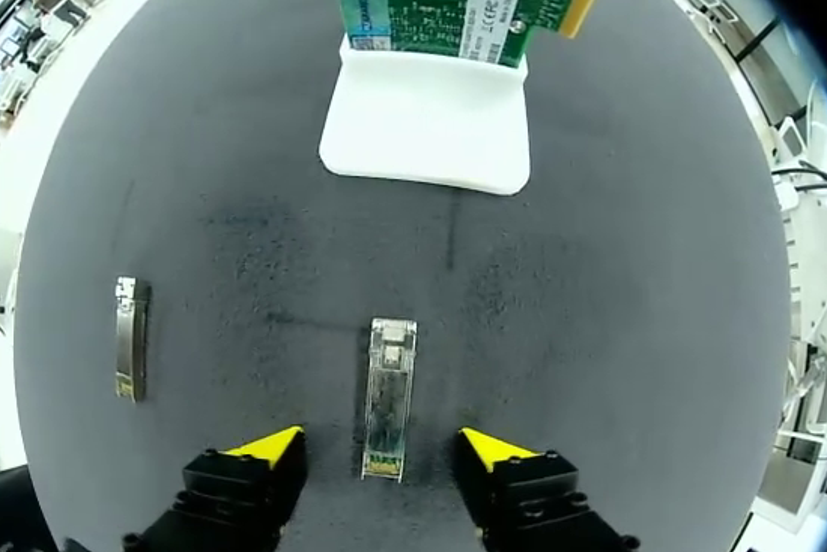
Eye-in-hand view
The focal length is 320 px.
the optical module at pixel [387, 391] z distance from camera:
10.4 cm
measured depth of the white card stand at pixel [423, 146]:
10.6 cm
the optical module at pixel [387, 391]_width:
1.5 cm
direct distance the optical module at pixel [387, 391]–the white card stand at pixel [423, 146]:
8.9 cm
